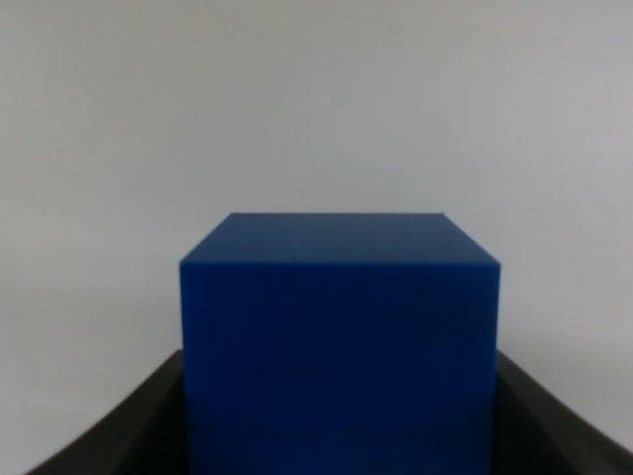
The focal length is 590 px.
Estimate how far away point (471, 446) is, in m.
0.11
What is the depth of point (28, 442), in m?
0.32
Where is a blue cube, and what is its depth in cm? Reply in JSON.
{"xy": [339, 302], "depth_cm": 10.3}
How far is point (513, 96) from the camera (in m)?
0.29
